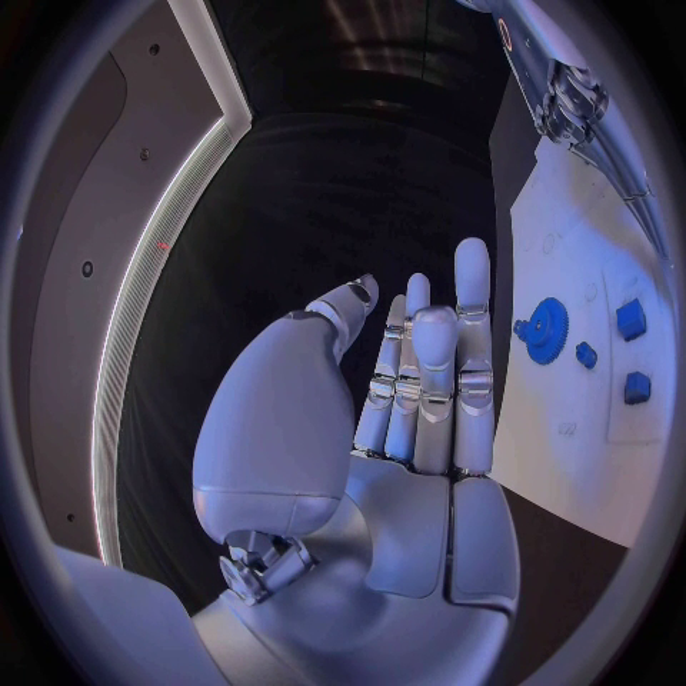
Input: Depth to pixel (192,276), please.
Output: 874 mm
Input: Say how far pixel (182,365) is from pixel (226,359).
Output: 319 mm
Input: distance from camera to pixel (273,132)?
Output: 1031 mm
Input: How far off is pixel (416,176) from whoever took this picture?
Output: 730 mm
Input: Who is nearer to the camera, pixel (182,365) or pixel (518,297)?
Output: Pixel (518,297)
